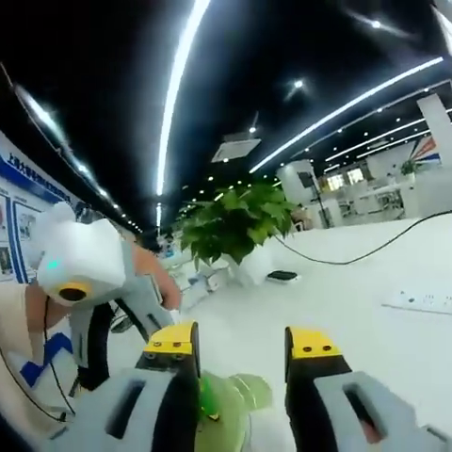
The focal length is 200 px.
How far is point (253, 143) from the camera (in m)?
4.113
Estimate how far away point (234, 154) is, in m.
4.423
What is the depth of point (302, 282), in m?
0.523
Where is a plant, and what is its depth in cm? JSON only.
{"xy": [230, 225], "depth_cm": 54.7}
